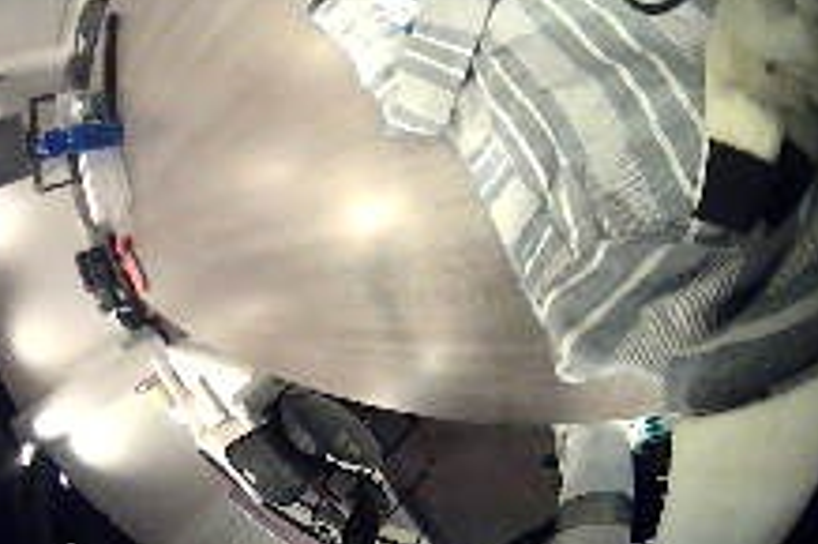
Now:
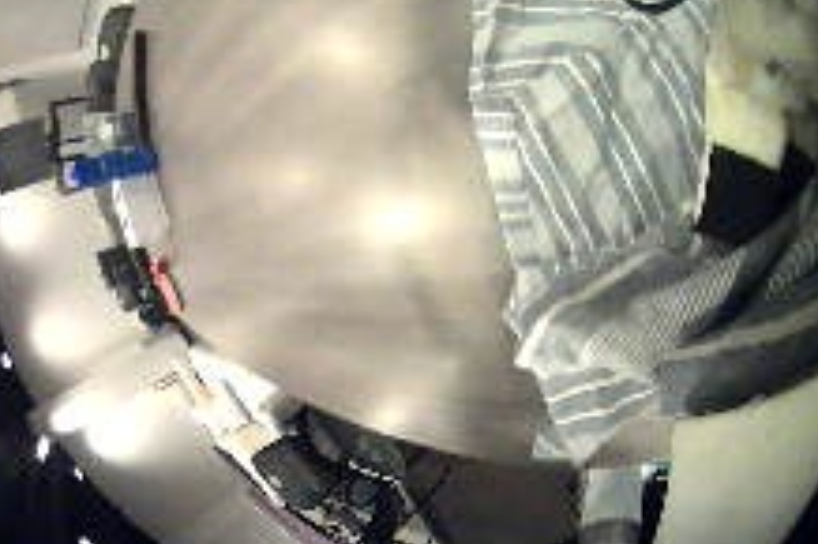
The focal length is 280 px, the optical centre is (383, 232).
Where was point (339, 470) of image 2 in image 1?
[316, 462]
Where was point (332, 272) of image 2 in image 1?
[264, 201]
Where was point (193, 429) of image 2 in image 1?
[174, 431]
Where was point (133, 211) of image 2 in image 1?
[96, 182]
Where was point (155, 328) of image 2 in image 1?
[133, 330]
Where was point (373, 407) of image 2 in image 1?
[316, 360]
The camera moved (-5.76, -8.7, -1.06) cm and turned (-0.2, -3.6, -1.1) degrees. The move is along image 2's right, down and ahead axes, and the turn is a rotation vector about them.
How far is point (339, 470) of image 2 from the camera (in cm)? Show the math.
In image 1: (316, 462)
Lens distortion: too large to triangulate
Depth by eye: about 116.8 cm
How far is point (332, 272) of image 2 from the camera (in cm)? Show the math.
In image 1: (264, 201)
Lens distortion: small
Corrected for the turn = (264, 201) rotated by (0.2, 3.6, 1.1) degrees = (285, 199)
Shift in y = 199 - 272 = -73 px
Pixels from centre = 199 - 232 = -33 px
Depth = (focal length * move down - pixels from centre * move ahead) / shift = (280 * (-8.7) - (-33) * (-1.06)) / (-73) = (-2436 - 34.98) / (-73) = -2470.98 / (-73) = 33.8 cm
